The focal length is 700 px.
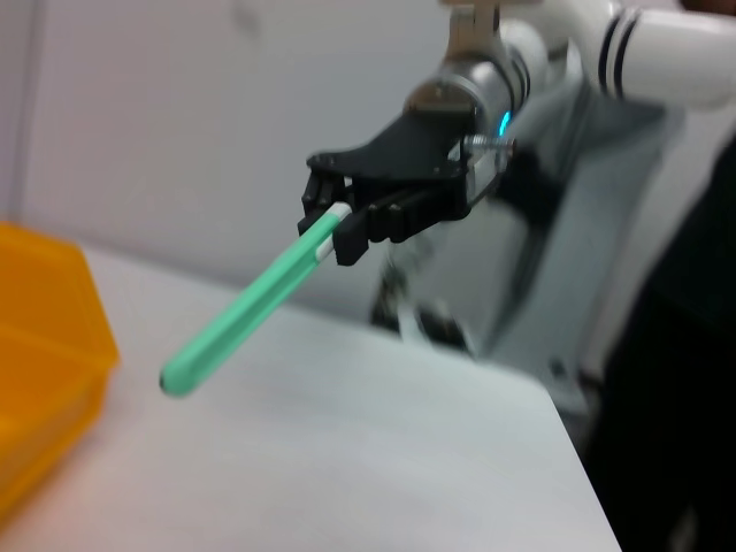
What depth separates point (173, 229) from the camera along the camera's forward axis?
0.76m

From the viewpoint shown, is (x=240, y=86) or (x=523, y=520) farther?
(x=240, y=86)

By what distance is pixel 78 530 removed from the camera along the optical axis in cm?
36.3

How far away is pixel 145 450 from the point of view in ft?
1.44

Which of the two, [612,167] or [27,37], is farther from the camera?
[612,167]

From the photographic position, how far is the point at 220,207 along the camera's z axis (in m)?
0.76

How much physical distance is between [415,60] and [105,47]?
1.005 ft

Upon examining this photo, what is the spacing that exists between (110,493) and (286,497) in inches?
4.06

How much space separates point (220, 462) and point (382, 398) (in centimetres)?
17.7

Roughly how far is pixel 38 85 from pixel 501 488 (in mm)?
579

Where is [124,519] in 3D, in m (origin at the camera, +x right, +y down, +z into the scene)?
(-0.126, 0.129, 0.380)

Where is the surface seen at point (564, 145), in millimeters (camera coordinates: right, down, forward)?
(496, -325, 1713)

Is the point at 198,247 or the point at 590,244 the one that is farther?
the point at 590,244

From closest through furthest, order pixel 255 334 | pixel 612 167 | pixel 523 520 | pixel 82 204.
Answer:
1. pixel 523 520
2. pixel 255 334
3. pixel 82 204
4. pixel 612 167

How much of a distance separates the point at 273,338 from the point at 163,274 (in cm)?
14.3

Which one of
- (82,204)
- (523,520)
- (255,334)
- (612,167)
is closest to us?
(523,520)

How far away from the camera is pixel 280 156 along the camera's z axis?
0.74m

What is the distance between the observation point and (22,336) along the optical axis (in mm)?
421

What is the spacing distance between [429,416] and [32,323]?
1.023 ft

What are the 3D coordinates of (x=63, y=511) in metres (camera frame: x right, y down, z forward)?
(-0.156, 0.123, 0.373)

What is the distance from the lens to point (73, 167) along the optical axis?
736 mm

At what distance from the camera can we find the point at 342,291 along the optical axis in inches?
31.48

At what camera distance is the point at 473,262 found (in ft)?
6.04
